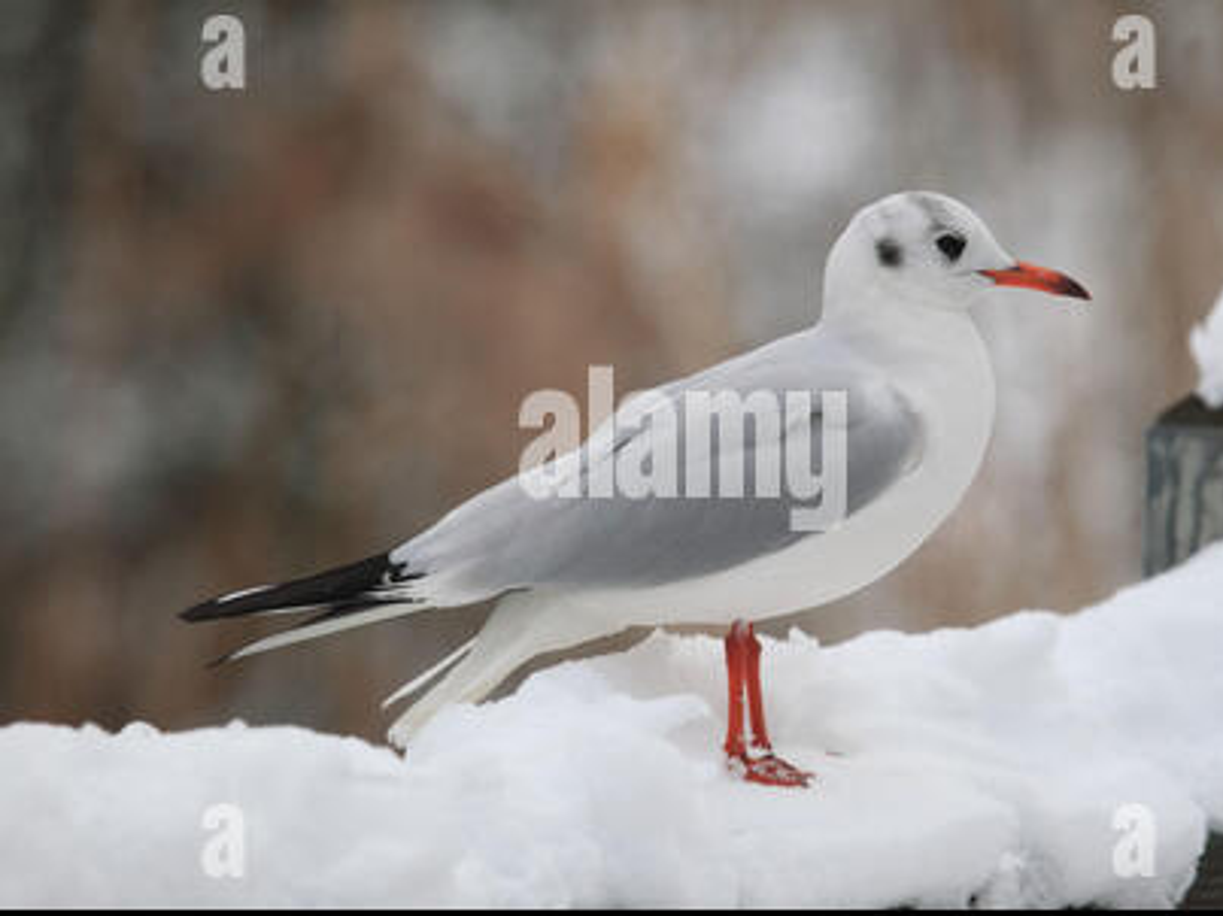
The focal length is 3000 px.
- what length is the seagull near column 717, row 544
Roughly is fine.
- 0.34 meters
